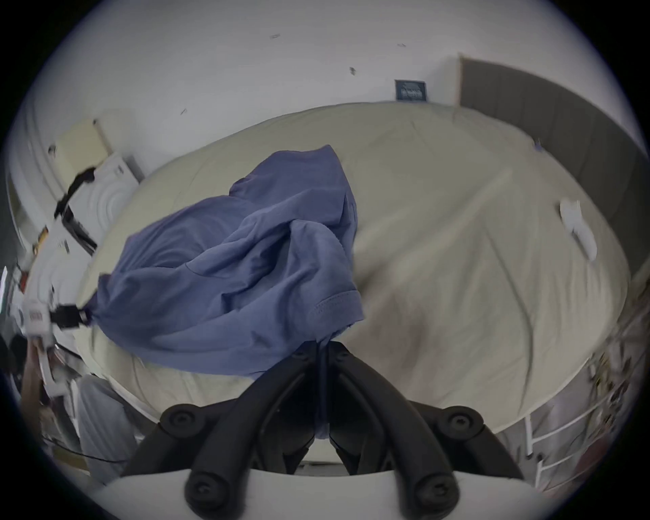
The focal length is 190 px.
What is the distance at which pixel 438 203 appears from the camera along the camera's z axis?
22.9cm

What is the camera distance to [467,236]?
0.193 metres

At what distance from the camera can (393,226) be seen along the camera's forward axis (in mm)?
219

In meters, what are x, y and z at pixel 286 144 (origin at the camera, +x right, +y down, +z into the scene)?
(-0.102, -0.303, 0.440)

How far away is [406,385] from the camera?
0.408ft

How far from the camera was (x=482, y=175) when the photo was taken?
25.0 centimetres

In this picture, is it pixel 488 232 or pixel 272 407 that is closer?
pixel 272 407

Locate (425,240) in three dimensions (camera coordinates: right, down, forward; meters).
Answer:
(0.115, -0.022, 0.200)

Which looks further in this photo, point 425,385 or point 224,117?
point 224,117

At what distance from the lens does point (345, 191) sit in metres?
0.259

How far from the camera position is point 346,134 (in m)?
0.418

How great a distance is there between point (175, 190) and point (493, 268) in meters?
0.769

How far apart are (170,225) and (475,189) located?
1.789ft

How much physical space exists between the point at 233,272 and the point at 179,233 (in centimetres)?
16.4

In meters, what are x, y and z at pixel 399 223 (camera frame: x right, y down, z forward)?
(0.091, -0.045, 0.221)

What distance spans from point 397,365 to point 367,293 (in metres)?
0.072

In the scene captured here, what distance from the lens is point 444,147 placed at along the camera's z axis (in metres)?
0.318

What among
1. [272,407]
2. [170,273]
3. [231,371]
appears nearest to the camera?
[272,407]

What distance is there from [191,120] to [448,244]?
137.6 centimetres

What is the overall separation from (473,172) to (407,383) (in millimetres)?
354

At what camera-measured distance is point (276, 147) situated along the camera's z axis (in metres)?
0.444

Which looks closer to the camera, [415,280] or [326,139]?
[415,280]

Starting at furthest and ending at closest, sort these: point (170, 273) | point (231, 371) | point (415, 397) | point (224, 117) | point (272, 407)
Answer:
point (224, 117)
point (170, 273)
point (231, 371)
point (415, 397)
point (272, 407)
